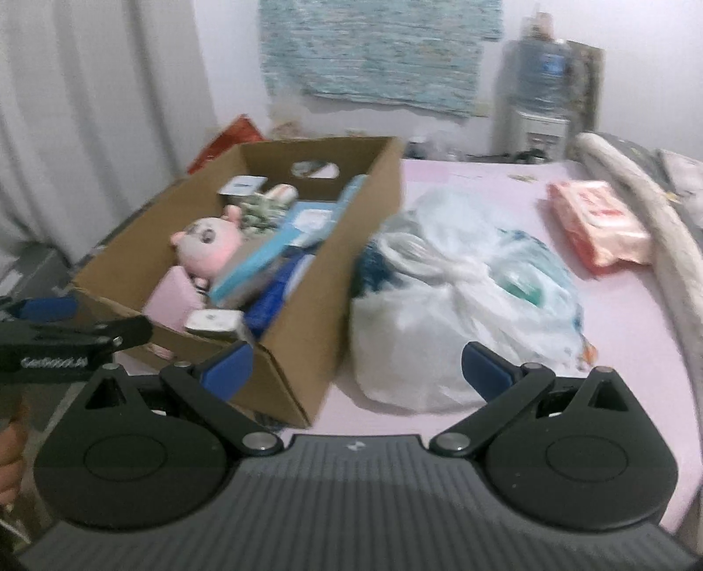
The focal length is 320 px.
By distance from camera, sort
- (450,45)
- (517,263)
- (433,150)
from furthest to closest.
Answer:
(433,150), (450,45), (517,263)

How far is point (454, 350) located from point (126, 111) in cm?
169.4

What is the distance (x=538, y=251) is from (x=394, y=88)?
167.2cm

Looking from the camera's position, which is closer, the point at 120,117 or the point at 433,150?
the point at 120,117

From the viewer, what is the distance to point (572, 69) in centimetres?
112.2

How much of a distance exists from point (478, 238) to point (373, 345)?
0.392 ft

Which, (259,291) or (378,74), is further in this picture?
(378,74)

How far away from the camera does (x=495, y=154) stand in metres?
1.701

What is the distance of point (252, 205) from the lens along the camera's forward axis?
0.421m

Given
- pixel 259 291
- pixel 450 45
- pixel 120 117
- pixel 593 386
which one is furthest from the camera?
pixel 450 45

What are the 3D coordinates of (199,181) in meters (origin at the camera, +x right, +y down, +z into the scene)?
(-0.233, -0.137, 0.442)

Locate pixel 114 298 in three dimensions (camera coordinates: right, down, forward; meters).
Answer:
(-0.287, 0.030, 0.315)

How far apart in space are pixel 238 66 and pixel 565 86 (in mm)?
1703

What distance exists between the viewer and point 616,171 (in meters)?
0.393

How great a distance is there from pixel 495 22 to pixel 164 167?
187.6cm

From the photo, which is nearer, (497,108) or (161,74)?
(161,74)

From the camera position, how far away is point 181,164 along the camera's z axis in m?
1.526

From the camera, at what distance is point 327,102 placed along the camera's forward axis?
175.1 centimetres

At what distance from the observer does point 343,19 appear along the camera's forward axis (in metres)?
1.382

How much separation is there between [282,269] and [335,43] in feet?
5.563

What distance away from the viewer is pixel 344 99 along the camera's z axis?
1.728 m

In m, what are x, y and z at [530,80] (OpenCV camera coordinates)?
(0.858, -0.937, 1.233)

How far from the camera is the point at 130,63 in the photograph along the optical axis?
1.077 meters
